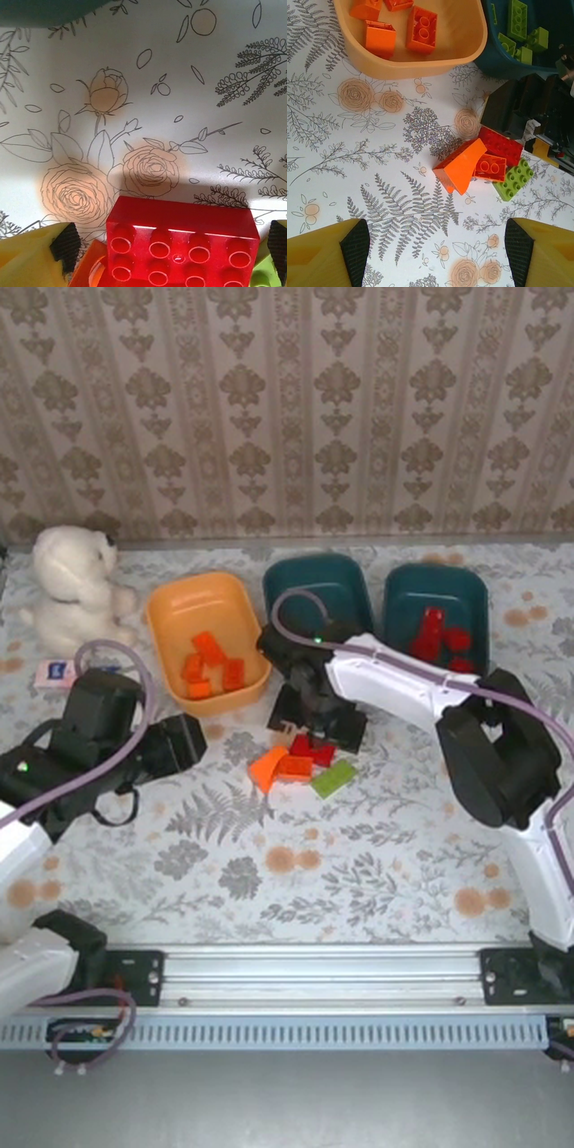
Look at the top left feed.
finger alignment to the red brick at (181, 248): Right 0 cm, down 1 cm
